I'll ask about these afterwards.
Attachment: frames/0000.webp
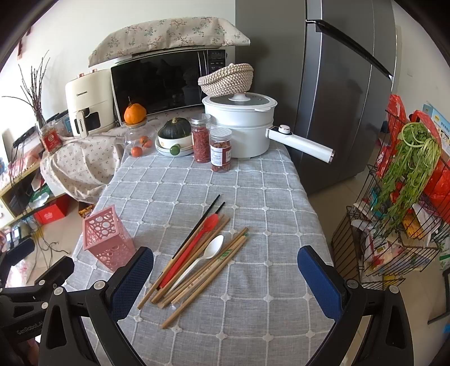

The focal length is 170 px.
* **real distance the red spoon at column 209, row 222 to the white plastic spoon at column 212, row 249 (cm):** 6.1
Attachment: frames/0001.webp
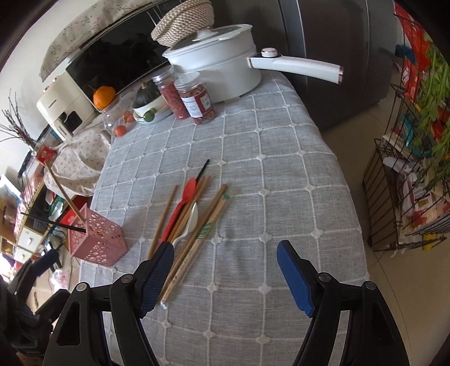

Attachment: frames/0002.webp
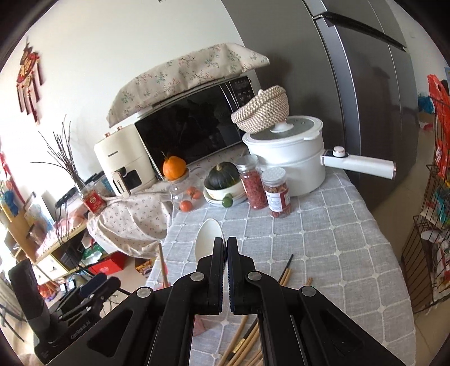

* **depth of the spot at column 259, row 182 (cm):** 43.8
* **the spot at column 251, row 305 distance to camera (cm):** 6.5
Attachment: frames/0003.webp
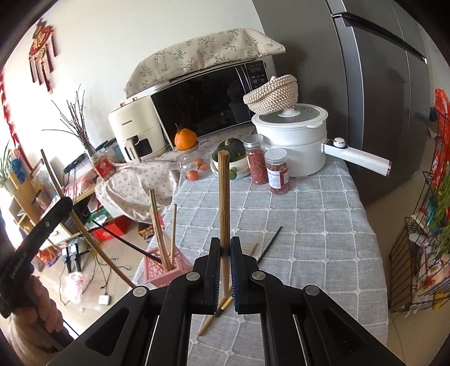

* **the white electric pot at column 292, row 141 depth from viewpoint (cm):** 40.5
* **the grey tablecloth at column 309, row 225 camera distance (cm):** 36.7
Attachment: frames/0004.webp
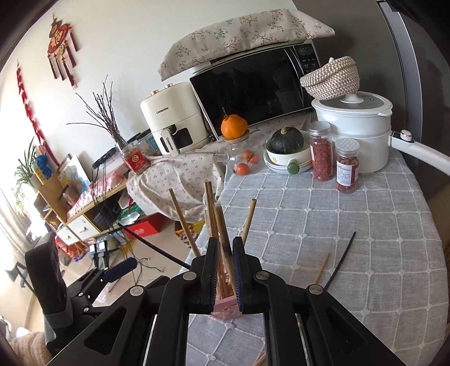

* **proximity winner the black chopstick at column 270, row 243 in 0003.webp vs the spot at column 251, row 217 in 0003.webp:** black chopstick at column 270, row 243 in 0003.webp
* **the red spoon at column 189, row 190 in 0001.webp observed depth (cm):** 28.6
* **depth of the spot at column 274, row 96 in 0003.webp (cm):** 38.5
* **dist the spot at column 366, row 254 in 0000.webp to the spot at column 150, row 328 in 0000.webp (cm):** 54.0
